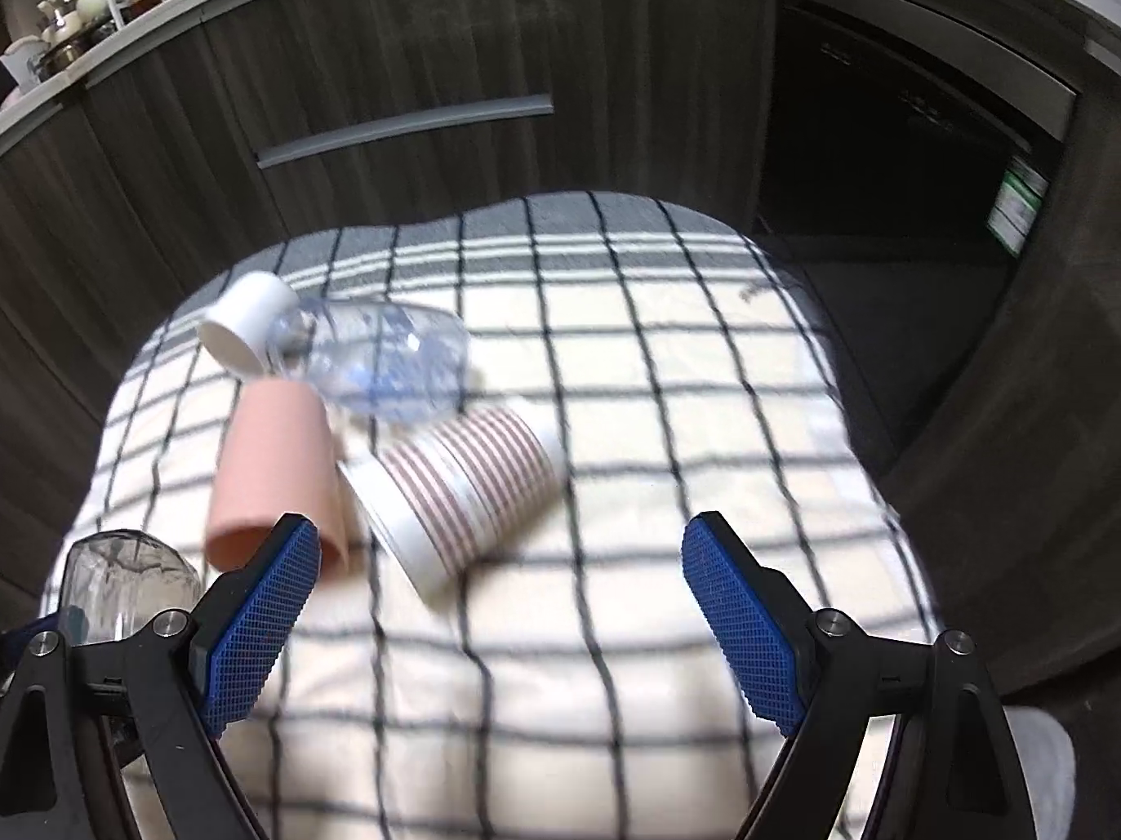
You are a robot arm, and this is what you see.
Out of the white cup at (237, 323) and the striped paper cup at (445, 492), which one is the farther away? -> The white cup
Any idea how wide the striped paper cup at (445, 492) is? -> 6.2 cm
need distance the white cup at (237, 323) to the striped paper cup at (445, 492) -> 20.4 cm
